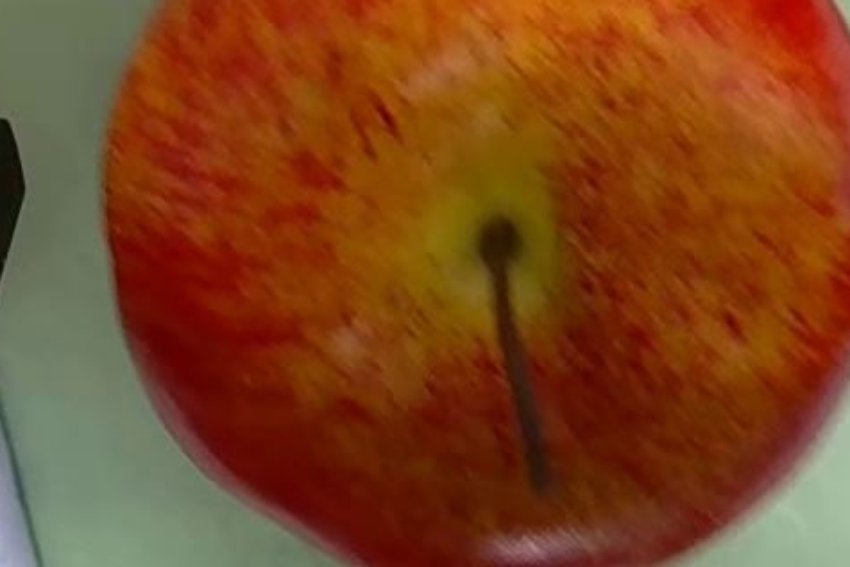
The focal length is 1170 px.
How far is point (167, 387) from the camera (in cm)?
10.6
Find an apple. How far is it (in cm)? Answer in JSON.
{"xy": [498, 170], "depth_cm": 9.5}
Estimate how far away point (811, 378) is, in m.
0.099
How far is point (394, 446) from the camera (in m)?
0.102
